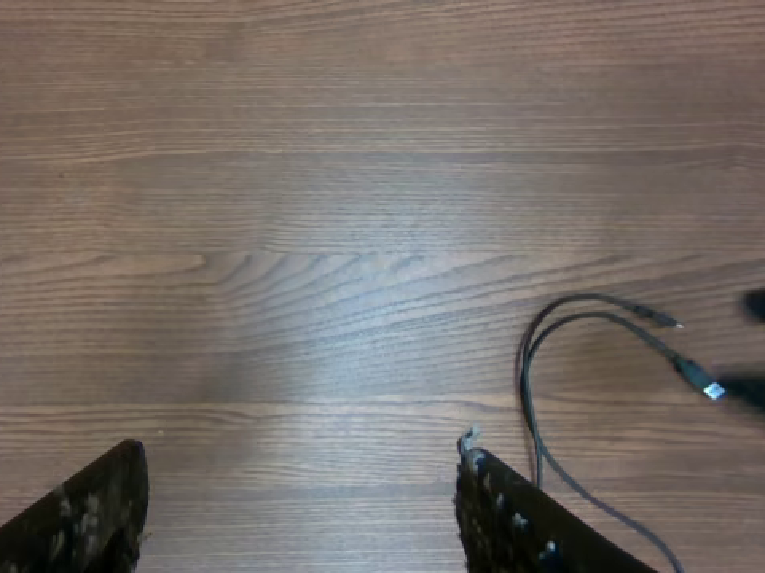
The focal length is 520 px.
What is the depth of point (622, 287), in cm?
45.5
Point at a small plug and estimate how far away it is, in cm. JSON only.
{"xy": [695, 374], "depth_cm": 44.4}
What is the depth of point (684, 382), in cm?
44.9
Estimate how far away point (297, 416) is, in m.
0.43
